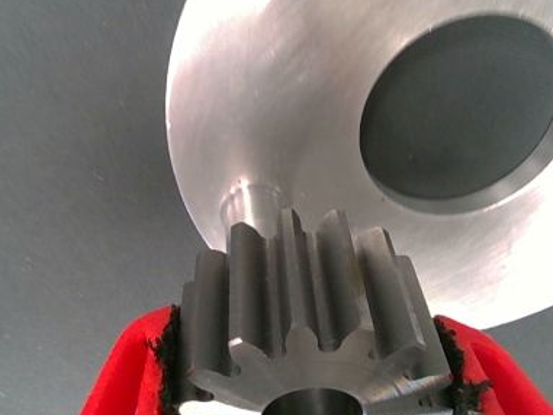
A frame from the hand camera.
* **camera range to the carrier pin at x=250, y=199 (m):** 0.13
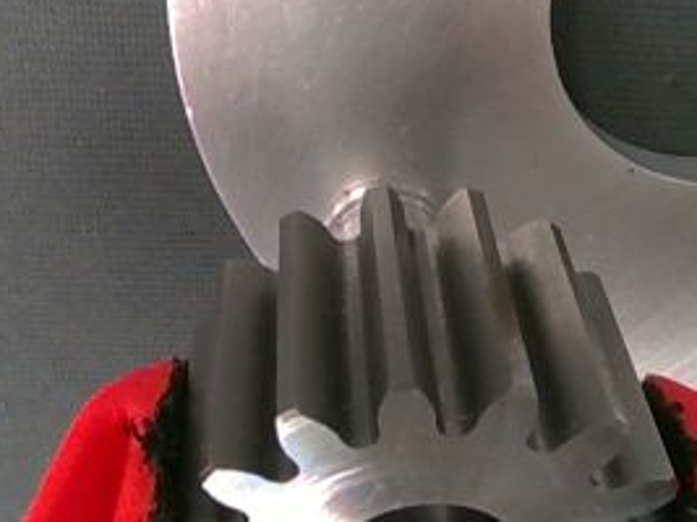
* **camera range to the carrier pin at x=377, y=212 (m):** 0.09
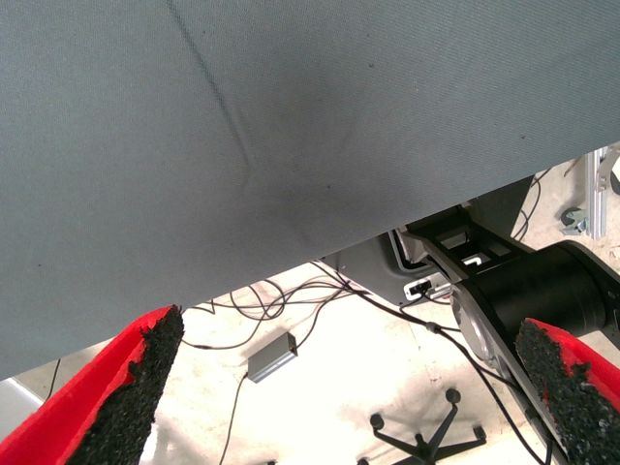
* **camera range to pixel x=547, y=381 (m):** 0.09
